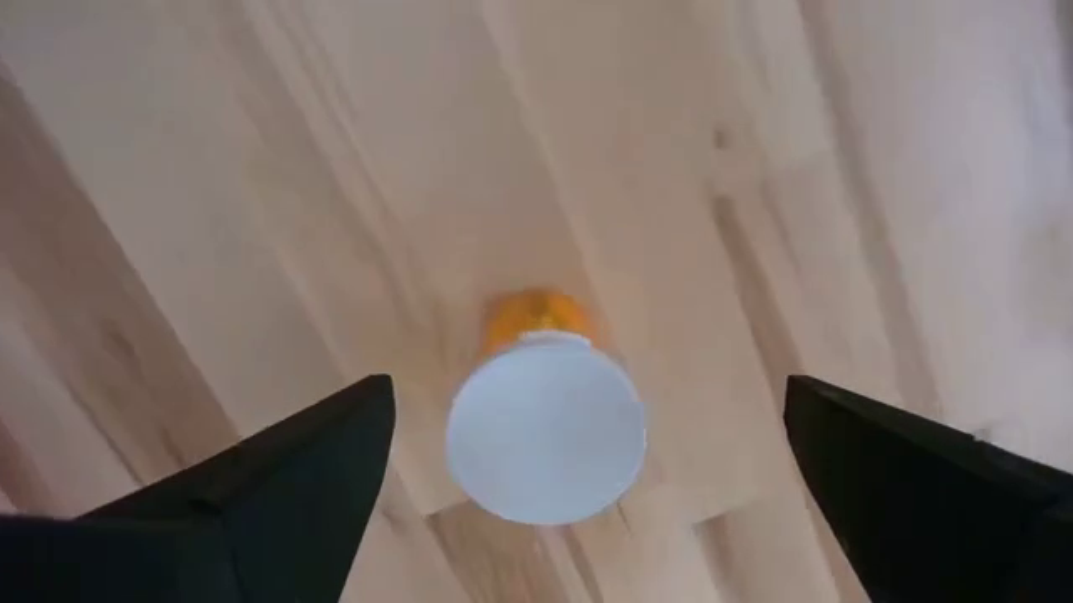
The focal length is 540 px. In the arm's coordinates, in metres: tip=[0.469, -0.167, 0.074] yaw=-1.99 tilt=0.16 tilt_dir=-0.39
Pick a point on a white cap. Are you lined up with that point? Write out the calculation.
White cap: at (545, 426)
Going straight down, the gripper lands at: (595, 381)
Offset right in the picture ≈ -0.011 m
Offset up in the picture ≈ -0.010 m
Picture right, in the arm's axes = (cos(yaw), sin(yaw)) = (cos(-1.99), sin(-1.99)) = (-0.407, -0.913)
Picture up, in the arm's axes = (-sin(yaw), cos(yaw)) = (0.913, -0.407)
Move = offset right * picture right + offset up * picture up = -0.011 * (-0.407, -0.913) + (-0.010) * (0.913, -0.407) = (-0.005, 0.014) m
Target = tip + move = (0.469, -0.167) + (-0.005, 0.014) = (0.464, -0.153) m
Distance to move = sqrt((-0.005)^2 + 0.014^2) = 0.015 m
Lined up (within 0.02 m)? 0.015 < 0.02, so yes
